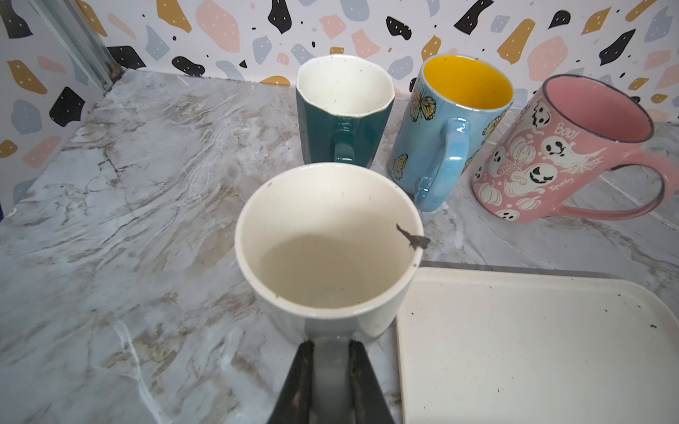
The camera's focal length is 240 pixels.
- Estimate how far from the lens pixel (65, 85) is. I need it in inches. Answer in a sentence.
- Pixel (65, 85) is at a depth of 13.7 inches.
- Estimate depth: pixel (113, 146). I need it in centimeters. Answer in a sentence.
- Pixel (113, 146) lies at roughly 29.6 centimeters from the camera.
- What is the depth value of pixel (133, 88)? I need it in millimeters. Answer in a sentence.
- From the viewpoint of this photo, pixel (133, 88) is 351 millimeters away.
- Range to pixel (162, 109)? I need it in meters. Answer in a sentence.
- Pixel (162, 109) sits 0.334 meters from the camera.
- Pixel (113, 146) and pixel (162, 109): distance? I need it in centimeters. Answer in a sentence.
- The distance from pixel (113, 146) to pixel (162, 109) is 7.8 centimeters.
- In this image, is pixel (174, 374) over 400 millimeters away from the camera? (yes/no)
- No
